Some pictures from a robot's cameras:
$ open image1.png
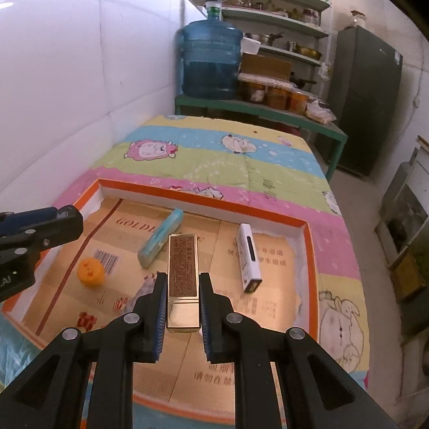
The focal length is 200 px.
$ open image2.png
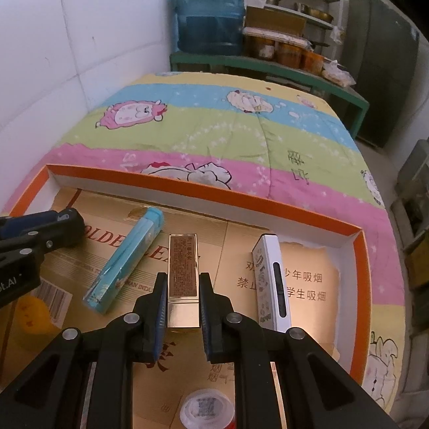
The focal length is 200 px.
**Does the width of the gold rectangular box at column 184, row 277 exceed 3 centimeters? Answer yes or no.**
No

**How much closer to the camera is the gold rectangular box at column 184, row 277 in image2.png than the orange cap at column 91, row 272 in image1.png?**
7.7 centimeters

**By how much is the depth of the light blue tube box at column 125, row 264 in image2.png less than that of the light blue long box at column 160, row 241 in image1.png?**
9.4 centimeters

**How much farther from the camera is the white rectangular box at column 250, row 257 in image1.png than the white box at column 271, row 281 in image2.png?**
8.6 centimeters

